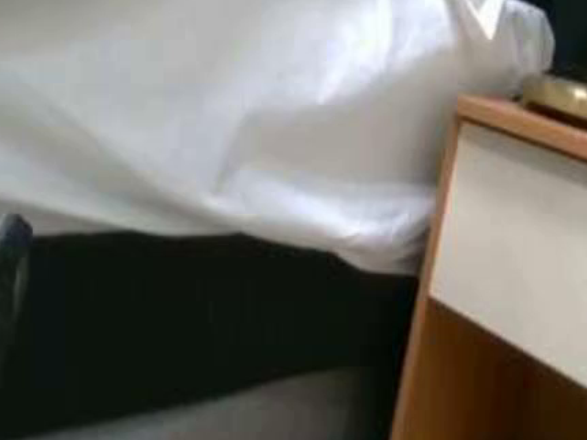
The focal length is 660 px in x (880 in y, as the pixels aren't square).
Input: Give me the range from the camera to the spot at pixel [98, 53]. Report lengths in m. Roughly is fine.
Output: 0.48 m
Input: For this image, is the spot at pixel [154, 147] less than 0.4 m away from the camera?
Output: nope
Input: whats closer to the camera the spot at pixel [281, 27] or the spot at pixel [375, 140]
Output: the spot at pixel [281, 27]
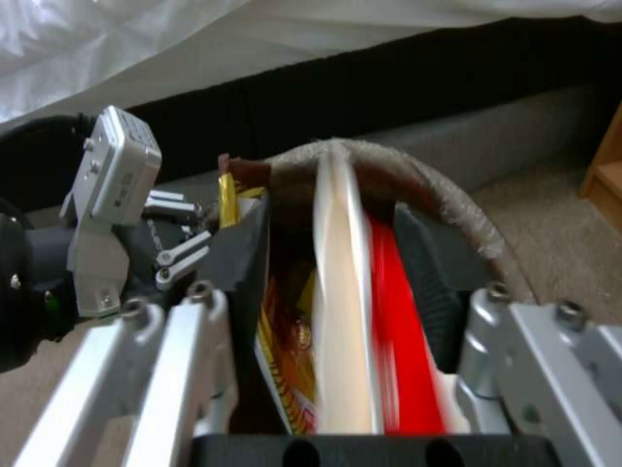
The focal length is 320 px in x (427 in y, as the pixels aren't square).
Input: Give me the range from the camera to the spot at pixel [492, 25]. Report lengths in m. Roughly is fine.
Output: 0.51 m
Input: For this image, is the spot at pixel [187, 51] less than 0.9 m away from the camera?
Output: yep
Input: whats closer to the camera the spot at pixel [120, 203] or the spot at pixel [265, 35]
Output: the spot at pixel [120, 203]
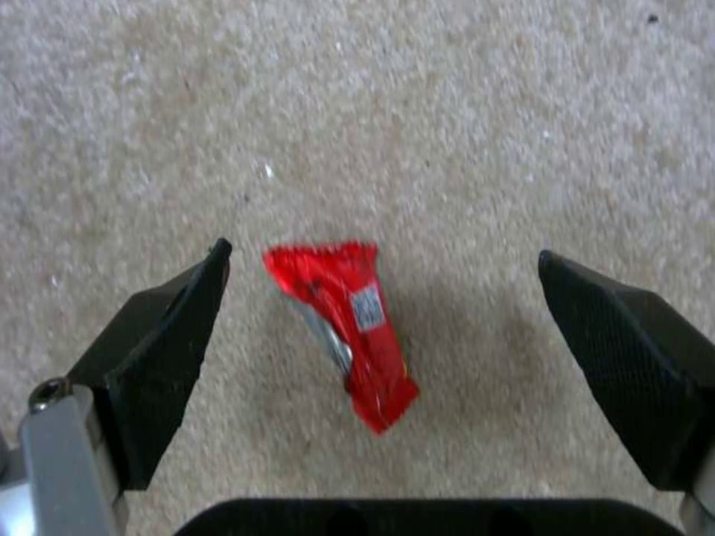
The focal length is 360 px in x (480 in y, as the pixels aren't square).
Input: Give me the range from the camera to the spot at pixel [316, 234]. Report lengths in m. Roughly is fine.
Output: 0.18 m
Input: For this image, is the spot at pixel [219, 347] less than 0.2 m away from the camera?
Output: yep
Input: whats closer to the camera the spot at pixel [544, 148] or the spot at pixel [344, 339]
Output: the spot at pixel [344, 339]
